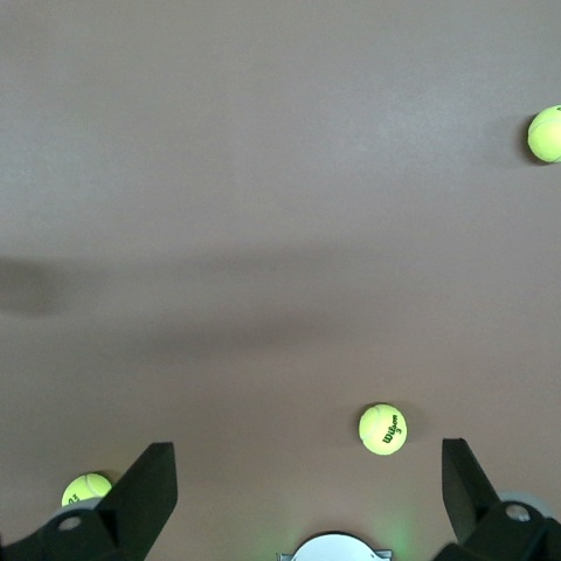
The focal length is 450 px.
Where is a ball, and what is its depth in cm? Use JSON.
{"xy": [559, 131], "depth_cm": 52.5}
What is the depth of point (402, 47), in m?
0.561
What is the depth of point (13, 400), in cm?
68.4
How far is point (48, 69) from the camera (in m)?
0.577
